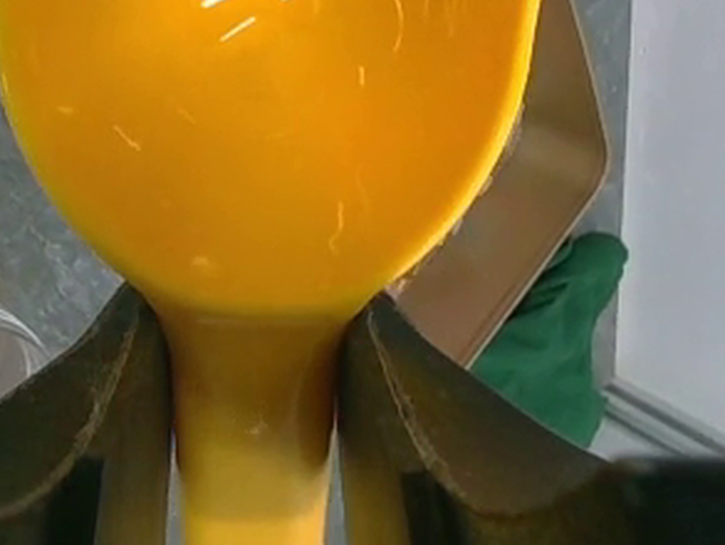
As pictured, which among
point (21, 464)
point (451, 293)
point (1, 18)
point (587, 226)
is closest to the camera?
point (21, 464)

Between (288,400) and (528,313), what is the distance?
0.514 m

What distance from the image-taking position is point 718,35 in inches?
23.34

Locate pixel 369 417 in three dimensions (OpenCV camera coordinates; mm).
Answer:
(1, 14, 99)

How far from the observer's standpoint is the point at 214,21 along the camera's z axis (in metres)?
0.099

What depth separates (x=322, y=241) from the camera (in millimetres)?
113

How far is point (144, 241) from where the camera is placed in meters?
0.111

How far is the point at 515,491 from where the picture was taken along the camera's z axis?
75 mm

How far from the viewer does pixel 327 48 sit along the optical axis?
10.3 centimetres

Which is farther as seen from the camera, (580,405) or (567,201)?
(580,405)

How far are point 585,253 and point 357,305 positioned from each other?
1.806ft

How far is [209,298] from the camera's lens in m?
0.115

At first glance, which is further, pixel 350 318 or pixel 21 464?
pixel 350 318

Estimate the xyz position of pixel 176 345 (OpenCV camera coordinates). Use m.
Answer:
(-0.023, 0.009, 0.119)

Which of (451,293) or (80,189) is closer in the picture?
(80,189)

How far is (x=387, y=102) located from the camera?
0.108 metres

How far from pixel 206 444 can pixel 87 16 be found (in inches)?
2.28

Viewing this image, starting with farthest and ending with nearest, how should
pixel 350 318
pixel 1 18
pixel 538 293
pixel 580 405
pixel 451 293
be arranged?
pixel 580 405
pixel 538 293
pixel 451 293
pixel 350 318
pixel 1 18

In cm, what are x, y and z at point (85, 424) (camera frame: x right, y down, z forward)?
(-2.5, 1.4, 8.7)

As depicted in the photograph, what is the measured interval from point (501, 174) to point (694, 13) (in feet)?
0.540

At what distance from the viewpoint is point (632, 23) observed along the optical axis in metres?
0.616

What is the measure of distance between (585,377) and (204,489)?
61.7cm

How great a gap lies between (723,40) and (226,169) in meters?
0.553
